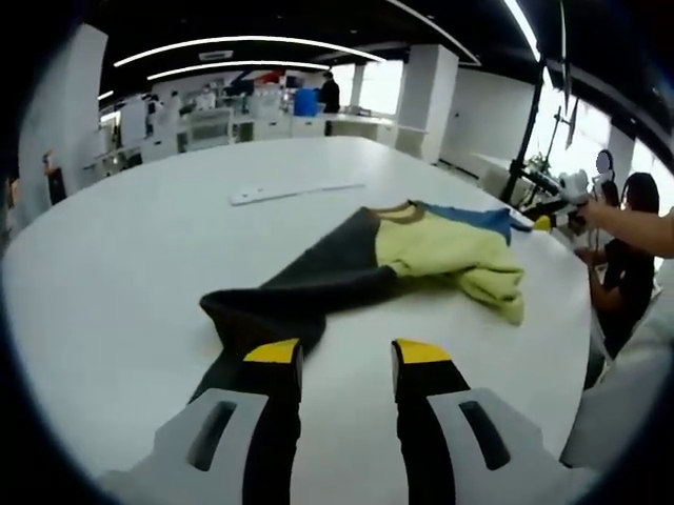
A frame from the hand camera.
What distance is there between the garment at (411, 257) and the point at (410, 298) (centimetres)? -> ~4.5 centimetres
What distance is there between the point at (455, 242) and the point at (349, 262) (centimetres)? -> ~13.9 centimetres
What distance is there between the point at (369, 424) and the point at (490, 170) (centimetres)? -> ~233.7 centimetres
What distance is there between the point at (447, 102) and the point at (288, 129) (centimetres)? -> ~338.7 centimetres
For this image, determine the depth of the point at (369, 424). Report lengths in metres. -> ~0.125 metres
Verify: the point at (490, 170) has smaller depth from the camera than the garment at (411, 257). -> no
